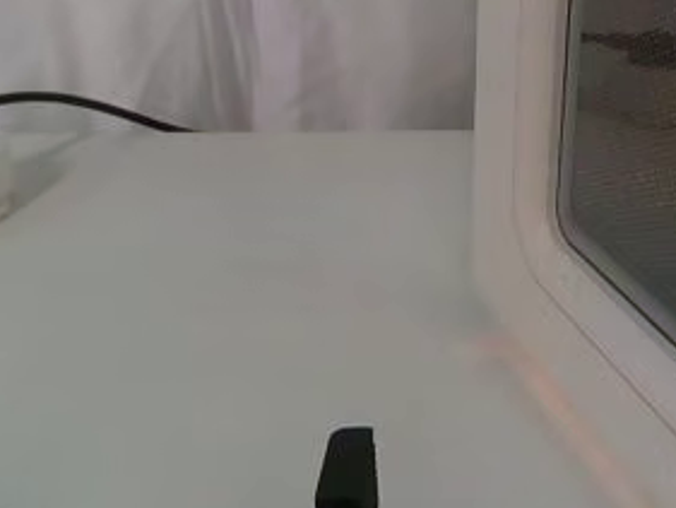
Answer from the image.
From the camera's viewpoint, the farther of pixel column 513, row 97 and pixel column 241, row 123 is pixel column 241, row 123.
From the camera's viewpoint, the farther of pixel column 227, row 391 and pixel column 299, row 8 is pixel column 299, row 8.
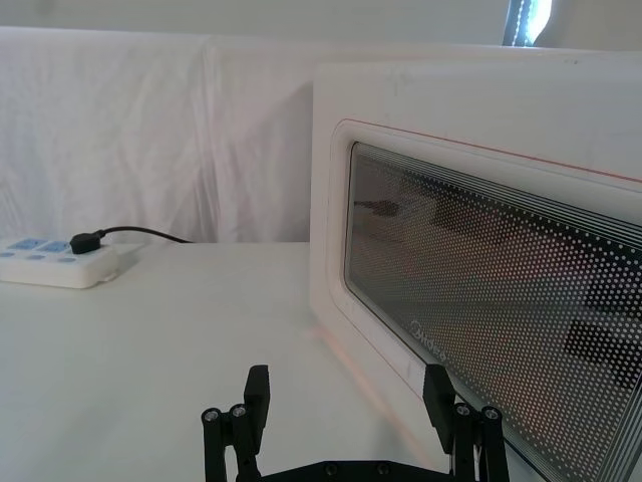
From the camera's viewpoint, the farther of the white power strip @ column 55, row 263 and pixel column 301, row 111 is pixel column 301, row 111.
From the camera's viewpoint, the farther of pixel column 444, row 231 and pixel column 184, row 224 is pixel column 184, row 224.
